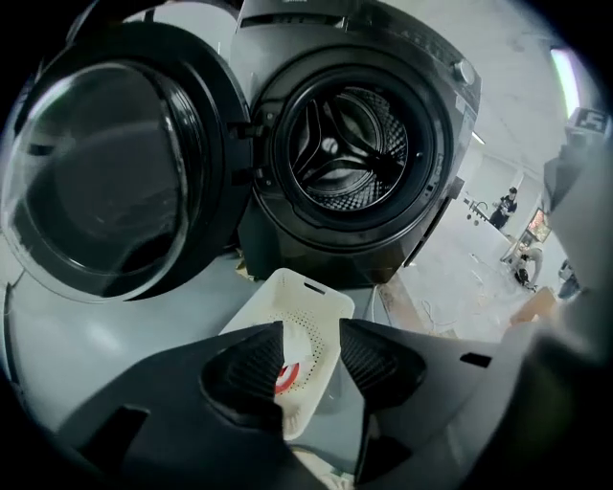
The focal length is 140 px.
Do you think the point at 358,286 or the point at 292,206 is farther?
the point at 358,286

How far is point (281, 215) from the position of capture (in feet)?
1.176

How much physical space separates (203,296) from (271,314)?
0.262 metres

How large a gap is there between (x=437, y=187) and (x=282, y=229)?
1.465 ft

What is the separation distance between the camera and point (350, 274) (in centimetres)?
52.9

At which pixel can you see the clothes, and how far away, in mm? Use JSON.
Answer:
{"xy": [287, 372], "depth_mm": 292}

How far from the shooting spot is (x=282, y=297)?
43.3cm

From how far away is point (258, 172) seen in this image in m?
0.271

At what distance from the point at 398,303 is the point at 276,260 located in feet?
1.739

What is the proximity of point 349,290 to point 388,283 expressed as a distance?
21.3cm

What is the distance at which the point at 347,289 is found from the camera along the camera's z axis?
22.51 inches

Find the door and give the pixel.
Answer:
(105,163)

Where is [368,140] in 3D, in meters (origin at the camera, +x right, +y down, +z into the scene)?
(0.153, -0.270, 0.299)

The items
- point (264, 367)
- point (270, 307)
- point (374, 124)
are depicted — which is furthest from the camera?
point (270, 307)

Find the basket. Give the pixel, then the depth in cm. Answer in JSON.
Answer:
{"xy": [311, 293], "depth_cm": 42.3}

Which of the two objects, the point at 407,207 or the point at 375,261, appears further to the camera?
the point at 375,261

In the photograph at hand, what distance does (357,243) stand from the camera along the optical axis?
1.387 feet

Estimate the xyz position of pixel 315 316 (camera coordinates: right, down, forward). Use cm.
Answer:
(2.5, 20.8, 40.8)

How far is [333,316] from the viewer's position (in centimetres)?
37.0

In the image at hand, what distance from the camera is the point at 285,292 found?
0.438 meters

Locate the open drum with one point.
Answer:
[350,144]
